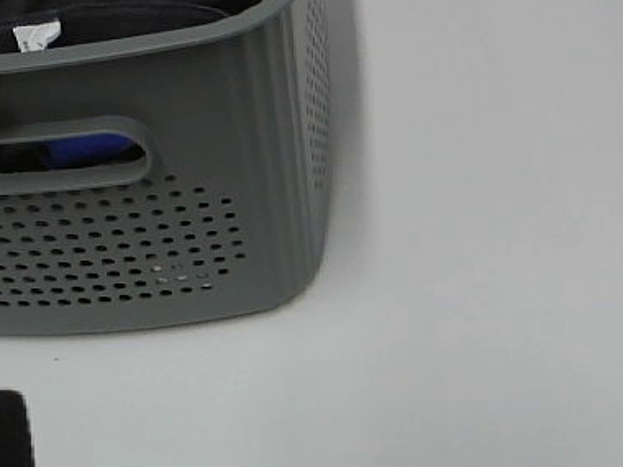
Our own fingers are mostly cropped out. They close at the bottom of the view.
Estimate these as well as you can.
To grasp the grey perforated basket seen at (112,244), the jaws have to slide left.
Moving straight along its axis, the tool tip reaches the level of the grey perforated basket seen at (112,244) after 251 millimeters.
